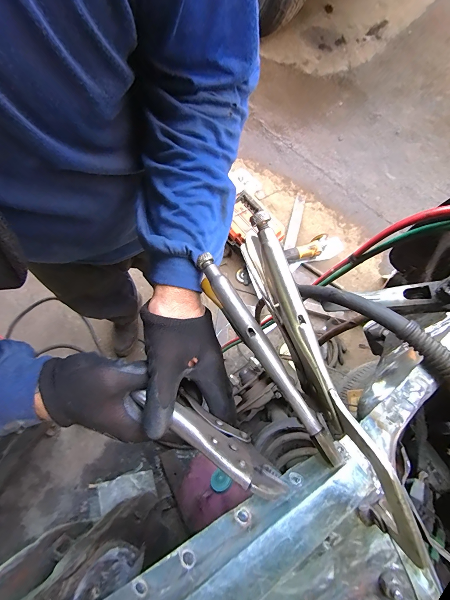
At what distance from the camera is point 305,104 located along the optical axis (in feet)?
5.48

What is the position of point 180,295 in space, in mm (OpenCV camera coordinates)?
(-44, -4, 277)

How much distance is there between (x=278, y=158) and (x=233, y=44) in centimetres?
147.9

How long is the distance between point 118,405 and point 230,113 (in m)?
0.30

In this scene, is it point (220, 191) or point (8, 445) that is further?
point (8, 445)

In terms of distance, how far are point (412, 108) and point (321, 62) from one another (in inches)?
24.24

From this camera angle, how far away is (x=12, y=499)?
3.917ft

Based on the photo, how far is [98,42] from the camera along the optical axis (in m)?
0.18

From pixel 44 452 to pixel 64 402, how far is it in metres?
1.36

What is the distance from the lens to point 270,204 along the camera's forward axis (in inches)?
56.11

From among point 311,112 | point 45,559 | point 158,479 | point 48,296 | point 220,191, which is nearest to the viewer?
point 220,191

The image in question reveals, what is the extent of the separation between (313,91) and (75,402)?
6.890 ft

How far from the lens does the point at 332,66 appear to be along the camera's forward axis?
172.1cm

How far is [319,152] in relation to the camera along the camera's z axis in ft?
5.17

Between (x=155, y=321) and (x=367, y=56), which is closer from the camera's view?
(x=155, y=321)

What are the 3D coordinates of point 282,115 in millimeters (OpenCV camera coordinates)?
(340, -1099, 1661)

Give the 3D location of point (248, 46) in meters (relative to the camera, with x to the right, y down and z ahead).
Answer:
(0.021, -0.228, 0.251)

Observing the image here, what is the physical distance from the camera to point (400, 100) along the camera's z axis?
1.61 m

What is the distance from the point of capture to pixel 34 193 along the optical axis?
0.876 feet

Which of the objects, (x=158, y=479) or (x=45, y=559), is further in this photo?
(x=158, y=479)

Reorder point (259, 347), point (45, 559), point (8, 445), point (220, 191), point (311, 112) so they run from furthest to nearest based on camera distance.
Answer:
point (311, 112), point (8, 445), point (45, 559), point (220, 191), point (259, 347)

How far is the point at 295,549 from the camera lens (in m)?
0.21

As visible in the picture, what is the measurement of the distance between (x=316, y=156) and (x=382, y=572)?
173.8 cm
